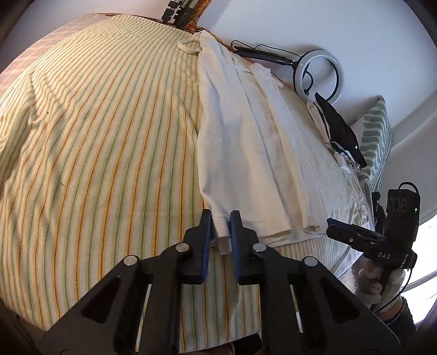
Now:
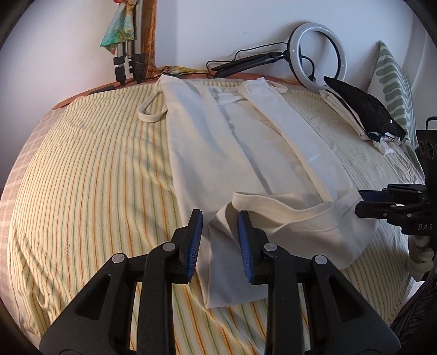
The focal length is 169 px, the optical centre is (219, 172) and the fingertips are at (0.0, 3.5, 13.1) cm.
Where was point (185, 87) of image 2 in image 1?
[217, 44]
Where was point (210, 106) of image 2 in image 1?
[230, 65]
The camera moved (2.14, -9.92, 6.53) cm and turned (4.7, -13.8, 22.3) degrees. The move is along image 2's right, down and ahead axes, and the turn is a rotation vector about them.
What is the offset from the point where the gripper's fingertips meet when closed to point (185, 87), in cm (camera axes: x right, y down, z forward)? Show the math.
Same point in image 1: (217, 44)
Lens distortion: too large to triangulate
Estimated depth: about 24.1 cm
Right of the camera: about -5.3 cm
Down from the camera: about -13.6 cm
From the fingertips = (right, down, depth) - fingertips = (-5.3, -13.6, 24.1) - (0.0, 3.5, 13.1) = (-5.3, -17.1, 11.0) cm
Between the fingers? no
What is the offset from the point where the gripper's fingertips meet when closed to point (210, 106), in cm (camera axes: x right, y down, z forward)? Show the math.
Same point in image 1: (230, 65)
Lens distortion: too large to triangulate
Estimated depth: about 23.3 cm
Right of the camera: about -1.3 cm
Down from the camera: about -9.7 cm
From the fingertips = (right, down, depth) - fingertips = (-1.3, -9.7, 23.3) - (0.0, 3.5, 13.1) = (-1.3, -13.2, 10.2) cm
Between the fingers? no
